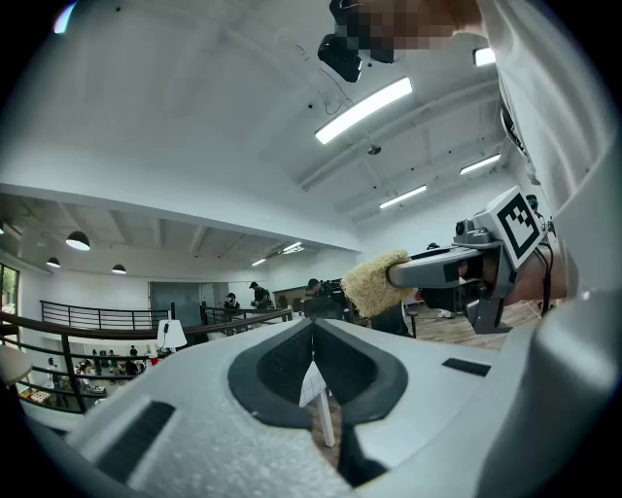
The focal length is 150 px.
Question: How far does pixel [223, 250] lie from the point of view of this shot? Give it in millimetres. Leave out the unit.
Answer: 5529

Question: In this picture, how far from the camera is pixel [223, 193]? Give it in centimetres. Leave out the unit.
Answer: 160.1

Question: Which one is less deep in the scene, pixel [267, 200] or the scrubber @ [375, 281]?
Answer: scrubber @ [375, 281]

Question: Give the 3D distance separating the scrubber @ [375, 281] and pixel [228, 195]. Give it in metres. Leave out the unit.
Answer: 1.998

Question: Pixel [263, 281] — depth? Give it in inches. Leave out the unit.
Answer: 255.3

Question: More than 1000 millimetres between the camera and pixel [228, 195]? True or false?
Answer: true

